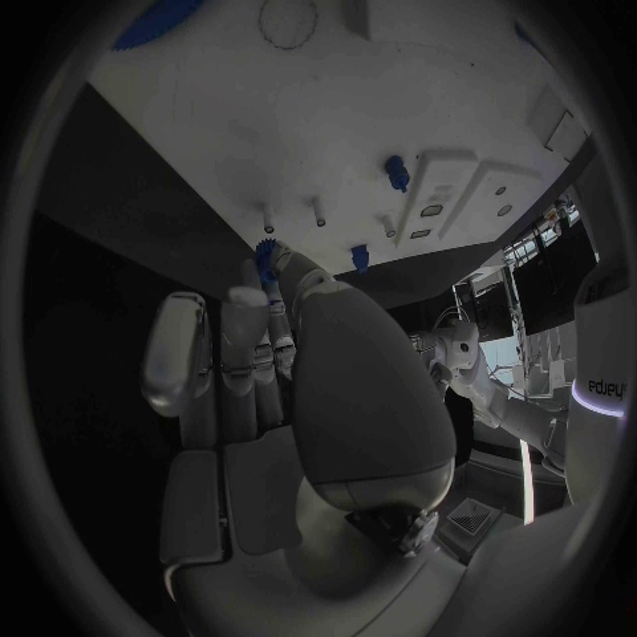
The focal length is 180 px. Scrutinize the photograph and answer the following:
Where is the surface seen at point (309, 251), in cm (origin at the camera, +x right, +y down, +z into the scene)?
(-0.5, -6.1, 20.0)

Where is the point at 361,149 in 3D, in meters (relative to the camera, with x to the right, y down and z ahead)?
(0.031, -0.088, 0.095)

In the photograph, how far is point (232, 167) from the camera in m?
0.09

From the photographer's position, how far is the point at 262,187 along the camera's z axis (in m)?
0.11

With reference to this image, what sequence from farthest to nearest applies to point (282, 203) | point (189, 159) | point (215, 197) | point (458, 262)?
point (458, 262) > point (282, 203) > point (215, 197) > point (189, 159)

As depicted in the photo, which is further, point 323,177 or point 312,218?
point 312,218

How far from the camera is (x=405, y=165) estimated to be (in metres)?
0.11

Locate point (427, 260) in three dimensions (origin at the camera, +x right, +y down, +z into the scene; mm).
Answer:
(203, -81, 276)

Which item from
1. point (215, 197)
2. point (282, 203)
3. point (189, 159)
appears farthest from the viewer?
point (282, 203)

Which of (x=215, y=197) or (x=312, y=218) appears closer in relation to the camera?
(x=215, y=197)

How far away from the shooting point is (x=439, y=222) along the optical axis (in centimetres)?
16.5

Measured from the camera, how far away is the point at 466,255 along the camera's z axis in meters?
0.27

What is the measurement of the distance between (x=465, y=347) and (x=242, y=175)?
0.39m

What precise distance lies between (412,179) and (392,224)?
0.149 ft

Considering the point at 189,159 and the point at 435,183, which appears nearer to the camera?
the point at 189,159

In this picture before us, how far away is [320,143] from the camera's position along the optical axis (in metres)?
0.09

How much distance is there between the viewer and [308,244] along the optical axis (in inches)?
7.36

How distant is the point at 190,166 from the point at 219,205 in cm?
3.5

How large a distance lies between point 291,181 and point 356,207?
0.210 feet

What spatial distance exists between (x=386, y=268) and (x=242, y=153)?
0.27 m

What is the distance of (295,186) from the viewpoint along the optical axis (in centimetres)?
11.6

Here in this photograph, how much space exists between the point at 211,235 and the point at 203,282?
0.301ft

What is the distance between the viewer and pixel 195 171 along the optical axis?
8.3 centimetres
